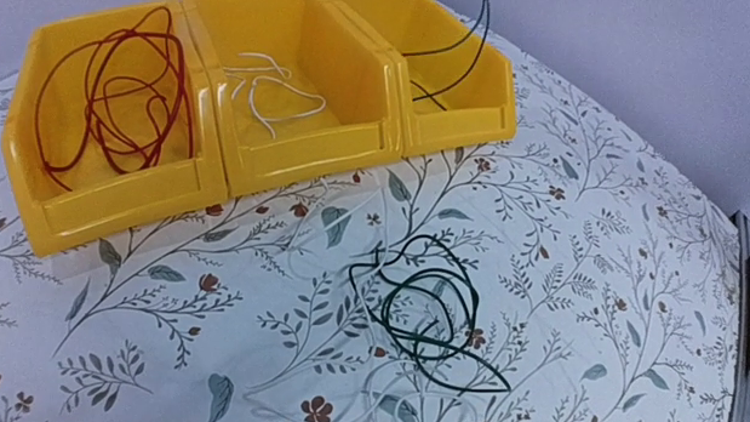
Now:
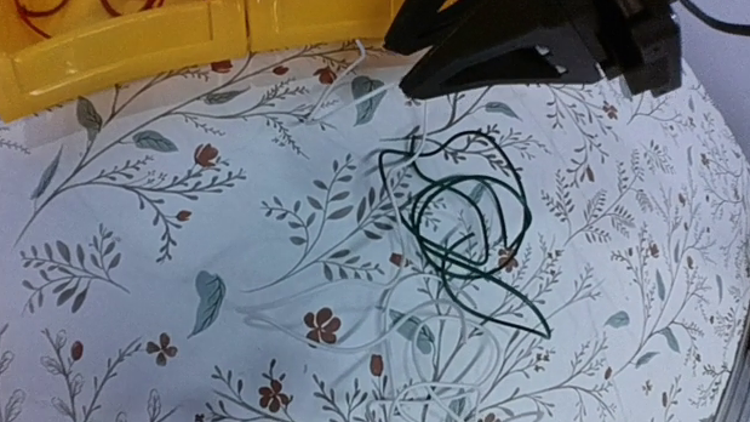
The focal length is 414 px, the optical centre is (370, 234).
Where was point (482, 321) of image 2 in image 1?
[459, 393]
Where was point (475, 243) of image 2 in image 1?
[442, 329]
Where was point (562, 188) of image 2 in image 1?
[519, 270]
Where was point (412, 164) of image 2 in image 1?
[378, 272]
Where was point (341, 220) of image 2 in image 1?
[323, 324]
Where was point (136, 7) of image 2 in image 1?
[137, 166]
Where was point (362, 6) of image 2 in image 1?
[319, 149]
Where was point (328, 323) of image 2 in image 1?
[322, 408]
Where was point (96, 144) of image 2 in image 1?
[118, 277]
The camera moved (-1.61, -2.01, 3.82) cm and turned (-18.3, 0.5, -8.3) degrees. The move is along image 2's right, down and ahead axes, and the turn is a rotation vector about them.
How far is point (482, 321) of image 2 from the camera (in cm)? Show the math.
Match in image 1: (459, 393)
Lens distortion: too large to triangulate
Estimated depth ≈ 19.6 cm
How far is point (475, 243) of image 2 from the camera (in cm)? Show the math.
Match in image 1: (442, 329)
Lens distortion: small
With the camera's turn undone = (442, 329) rotated by (18.3, -0.5, 8.3) degrees = (432, 204)
Disparity in x = 432 - 475 = -43 px
Pixels from centre = 432 - 370 = 62 px
Depth = (focal length × move right - pixels from centre × move ahead) / disparity = (414 × (-1.61) - 62 × 3.82) / (-43) = (-666.54 - 236.84) / (-43) = -903.38 / (-43) = 21.0 cm
